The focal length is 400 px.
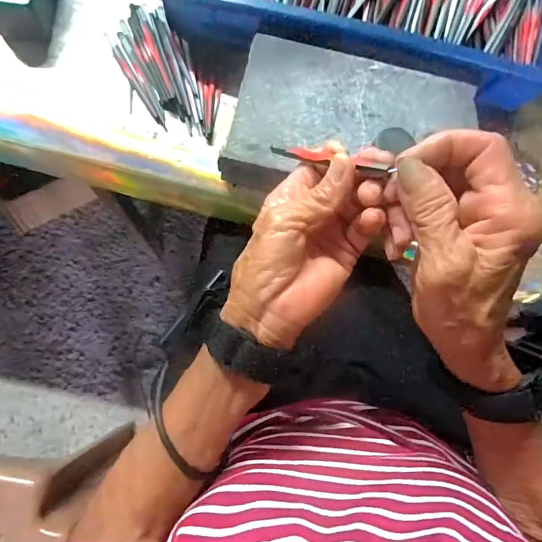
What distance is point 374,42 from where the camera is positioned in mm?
430

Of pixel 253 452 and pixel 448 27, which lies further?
pixel 448 27

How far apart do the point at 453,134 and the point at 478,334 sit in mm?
97

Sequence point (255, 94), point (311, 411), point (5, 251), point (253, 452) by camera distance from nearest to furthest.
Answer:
point (253, 452) → point (311, 411) → point (255, 94) → point (5, 251)

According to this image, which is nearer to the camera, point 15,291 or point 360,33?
point 360,33

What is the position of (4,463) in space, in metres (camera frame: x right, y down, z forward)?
(-0.328, 0.237, 0.467)

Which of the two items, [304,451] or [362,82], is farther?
[362,82]

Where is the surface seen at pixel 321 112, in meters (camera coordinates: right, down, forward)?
(0.047, -0.151, 0.396)

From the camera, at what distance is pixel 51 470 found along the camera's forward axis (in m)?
0.491

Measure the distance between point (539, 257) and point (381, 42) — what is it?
29.2 cm

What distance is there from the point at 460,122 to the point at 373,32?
0.420 feet

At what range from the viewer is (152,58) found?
416mm

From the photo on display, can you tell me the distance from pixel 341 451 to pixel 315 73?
1.130 ft

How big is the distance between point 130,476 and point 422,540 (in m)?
0.176

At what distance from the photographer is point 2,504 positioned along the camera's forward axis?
0.454m

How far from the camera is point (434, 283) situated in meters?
0.196

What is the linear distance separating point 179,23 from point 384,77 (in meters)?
0.216

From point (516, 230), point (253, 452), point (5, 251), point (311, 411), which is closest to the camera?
point (516, 230)

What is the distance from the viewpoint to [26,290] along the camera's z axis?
89.0 cm

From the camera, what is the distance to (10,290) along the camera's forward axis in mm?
881

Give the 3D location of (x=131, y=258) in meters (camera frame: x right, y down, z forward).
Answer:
(-0.328, -0.028, 0.922)

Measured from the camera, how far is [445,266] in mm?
192

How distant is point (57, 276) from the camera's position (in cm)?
91.1
